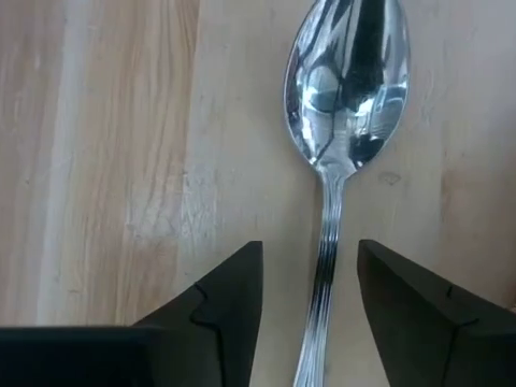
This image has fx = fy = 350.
- From the jaws, how far left or right is the spoon?
- Right: 0.3 inches.
- vertical offset of the spoon from the tool axis in the end effector's frame?
- Up: 2.2 inches.
- Along the line the hand is pointing, how far ahead of the fingertips does the spoon lie?
- 0.4 inches.
